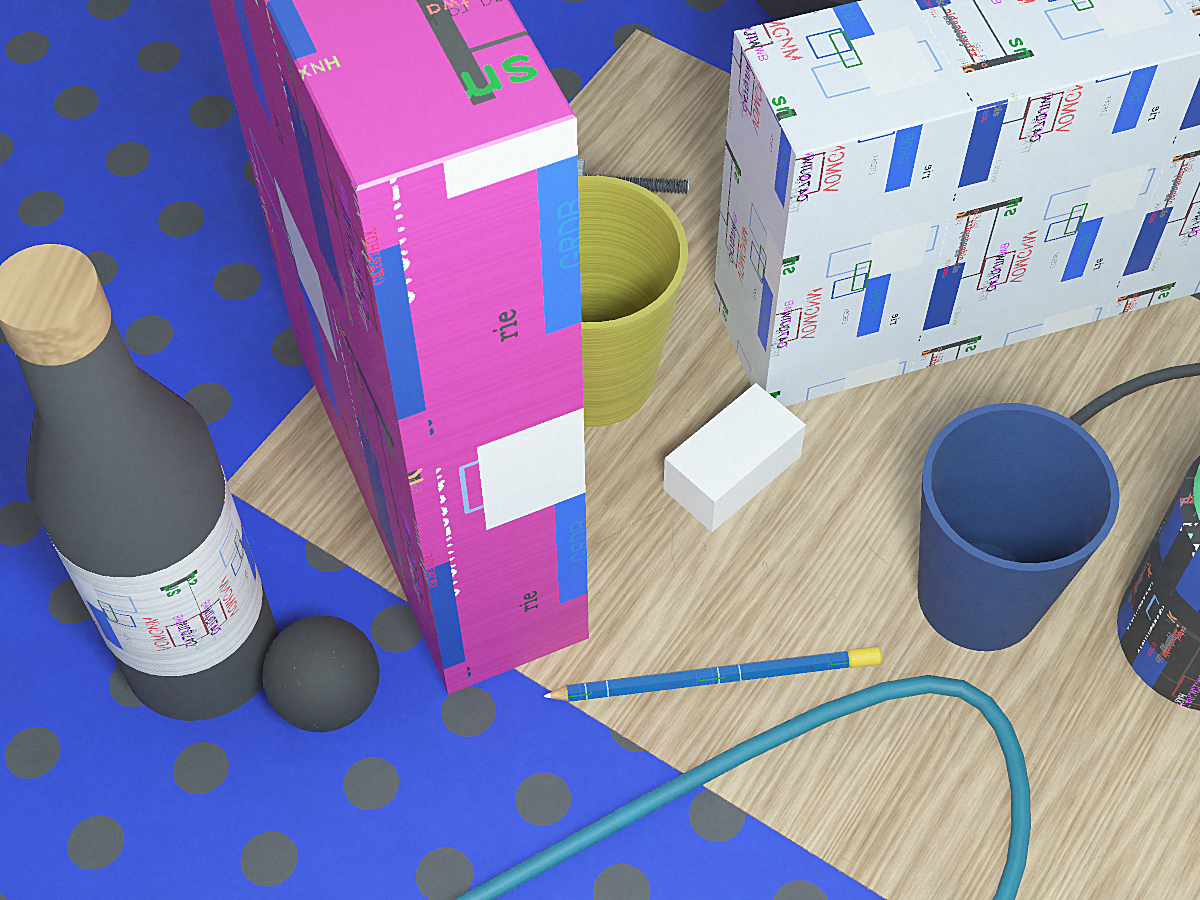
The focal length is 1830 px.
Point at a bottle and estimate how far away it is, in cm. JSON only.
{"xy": [133, 497], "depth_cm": 56.4}
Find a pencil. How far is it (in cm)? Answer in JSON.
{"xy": [719, 674], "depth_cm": 69.0}
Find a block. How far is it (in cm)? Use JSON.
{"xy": [733, 457], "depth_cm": 72.0}
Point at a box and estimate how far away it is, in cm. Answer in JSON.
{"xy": [433, 296], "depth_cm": 49.0}
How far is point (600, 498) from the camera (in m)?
0.74
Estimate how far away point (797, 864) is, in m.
0.66
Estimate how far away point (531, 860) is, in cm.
65.2
